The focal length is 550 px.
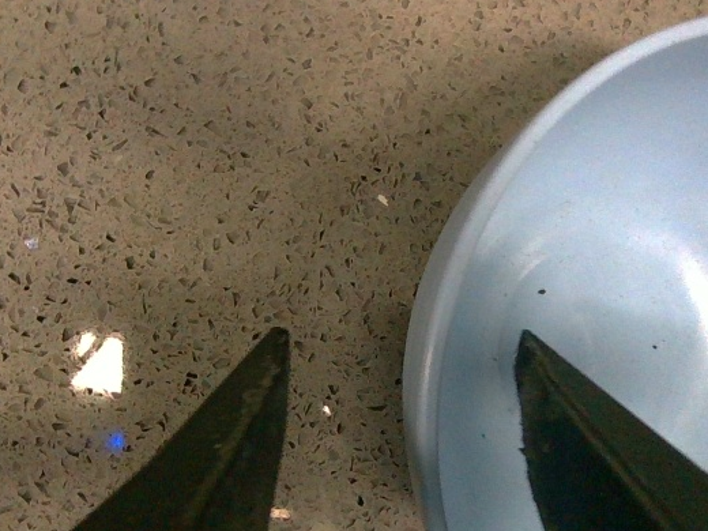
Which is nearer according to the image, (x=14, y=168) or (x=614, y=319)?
(x=14, y=168)

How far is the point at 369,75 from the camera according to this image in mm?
130

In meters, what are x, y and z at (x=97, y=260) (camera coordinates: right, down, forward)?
(-0.055, -0.001, 0.115)

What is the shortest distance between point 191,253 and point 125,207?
17mm

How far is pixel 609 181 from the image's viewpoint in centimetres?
13.3

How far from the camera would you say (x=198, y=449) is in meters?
0.069

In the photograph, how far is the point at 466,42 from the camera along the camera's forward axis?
136 millimetres

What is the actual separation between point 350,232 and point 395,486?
0.061 metres

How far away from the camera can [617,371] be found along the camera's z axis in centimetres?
14.0

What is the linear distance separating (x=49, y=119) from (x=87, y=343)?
0.049 m

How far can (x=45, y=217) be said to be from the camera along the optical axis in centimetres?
11.3

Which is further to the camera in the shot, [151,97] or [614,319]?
[614,319]

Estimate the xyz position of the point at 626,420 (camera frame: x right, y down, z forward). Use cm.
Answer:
(3.8, 2.1, 7.6)

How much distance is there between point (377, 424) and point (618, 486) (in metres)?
0.066

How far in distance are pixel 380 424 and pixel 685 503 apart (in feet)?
0.244

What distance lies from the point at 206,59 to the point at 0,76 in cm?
4.3

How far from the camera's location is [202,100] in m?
0.121

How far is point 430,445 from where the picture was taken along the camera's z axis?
0.086 m

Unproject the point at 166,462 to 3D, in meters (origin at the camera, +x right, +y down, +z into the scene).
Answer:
(-0.023, 0.024, 0.067)

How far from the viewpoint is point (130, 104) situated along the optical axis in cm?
11.7

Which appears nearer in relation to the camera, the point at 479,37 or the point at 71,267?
the point at 71,267
